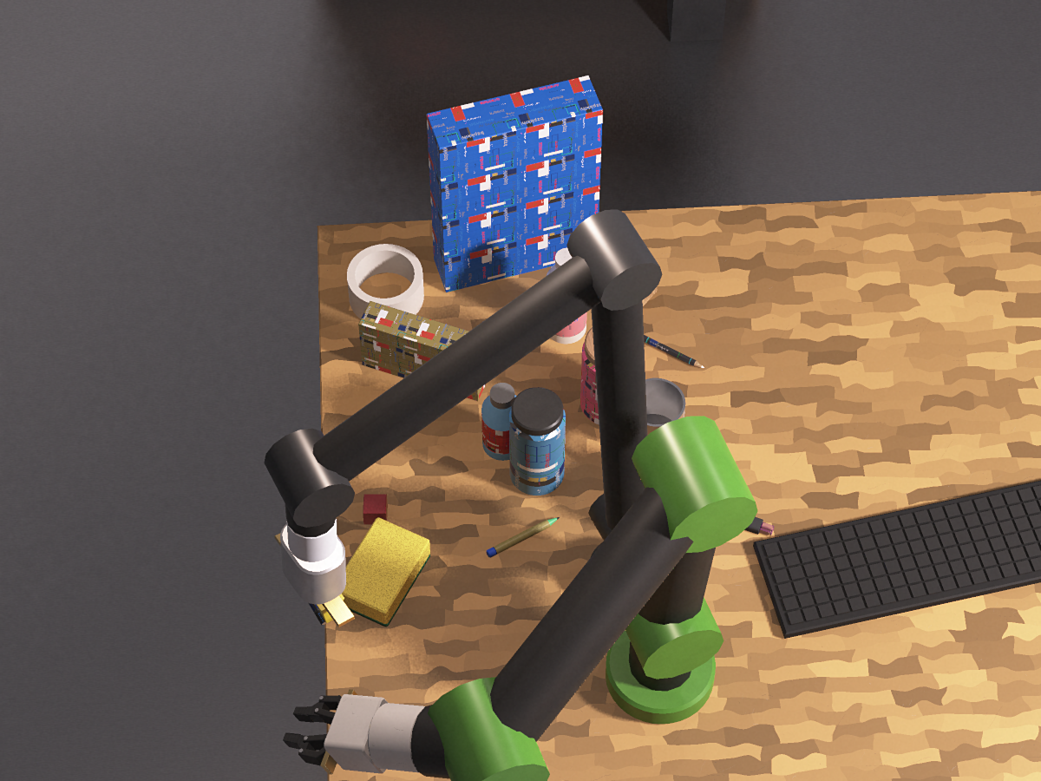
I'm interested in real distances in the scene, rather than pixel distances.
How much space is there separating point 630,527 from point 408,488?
574mm

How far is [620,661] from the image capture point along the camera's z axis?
2.926 meters

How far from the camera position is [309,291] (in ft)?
13.907

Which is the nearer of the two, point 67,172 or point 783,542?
point 783,542

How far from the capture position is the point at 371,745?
8.619ft

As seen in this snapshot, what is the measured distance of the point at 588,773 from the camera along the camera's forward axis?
2.886 metres

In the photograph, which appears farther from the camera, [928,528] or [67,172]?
[67,172]

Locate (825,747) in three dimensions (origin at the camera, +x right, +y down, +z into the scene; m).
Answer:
(0.351, 0.410, 2.904)

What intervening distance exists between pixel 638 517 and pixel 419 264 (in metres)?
0.751

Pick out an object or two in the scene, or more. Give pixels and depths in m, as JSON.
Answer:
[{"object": "block", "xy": [374, 508], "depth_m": 3.050}]

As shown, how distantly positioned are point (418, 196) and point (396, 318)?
124.8 cm

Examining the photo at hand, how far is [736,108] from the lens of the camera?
4458 mm

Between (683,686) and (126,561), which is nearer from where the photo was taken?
(683,686)

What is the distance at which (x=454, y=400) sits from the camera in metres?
2.482

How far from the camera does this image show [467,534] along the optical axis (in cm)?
306.2

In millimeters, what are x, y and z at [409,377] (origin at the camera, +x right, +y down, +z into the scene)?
(-109, -12, 2488)

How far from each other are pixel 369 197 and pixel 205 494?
25.36 inches

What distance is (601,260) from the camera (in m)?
2.431
